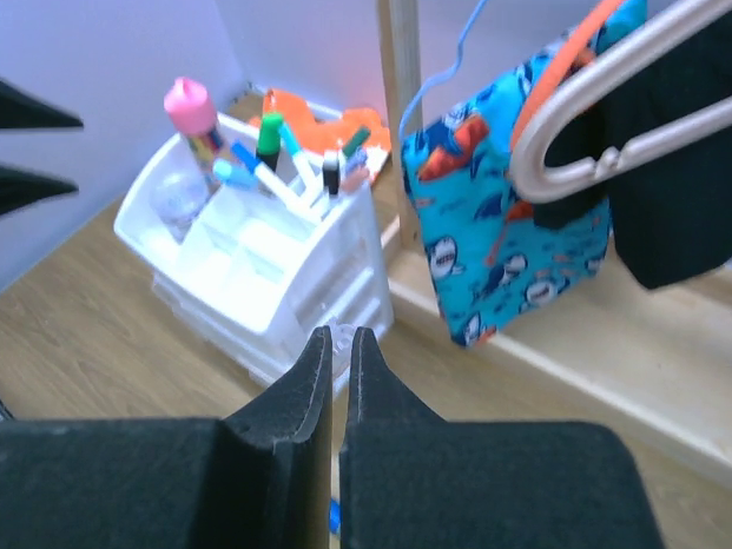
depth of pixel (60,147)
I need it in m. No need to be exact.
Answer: around 0.80 metres
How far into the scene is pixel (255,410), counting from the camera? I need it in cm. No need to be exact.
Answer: around 8 centimetres
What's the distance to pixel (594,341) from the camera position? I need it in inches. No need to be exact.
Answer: around 23 inches
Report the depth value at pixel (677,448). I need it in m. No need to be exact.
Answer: around 0.47 metres
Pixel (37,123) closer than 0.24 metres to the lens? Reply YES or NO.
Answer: NO
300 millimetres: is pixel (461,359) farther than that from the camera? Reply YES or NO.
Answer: YES
